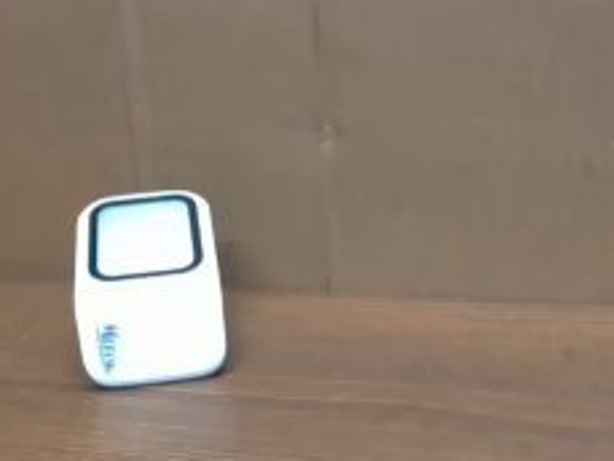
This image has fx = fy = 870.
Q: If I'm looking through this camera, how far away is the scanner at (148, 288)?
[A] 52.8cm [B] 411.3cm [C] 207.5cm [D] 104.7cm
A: [A] 52.8cm
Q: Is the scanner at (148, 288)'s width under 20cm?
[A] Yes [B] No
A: [A] Yes
